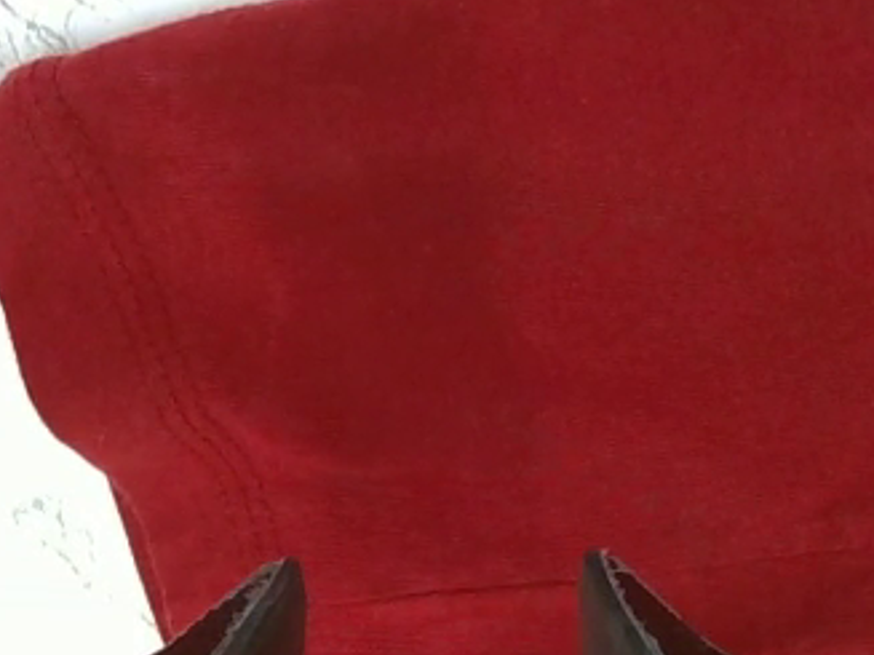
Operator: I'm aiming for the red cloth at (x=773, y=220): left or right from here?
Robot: My answer: right.
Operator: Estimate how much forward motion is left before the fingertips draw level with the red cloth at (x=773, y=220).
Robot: 0.052 meters along the approach axis.
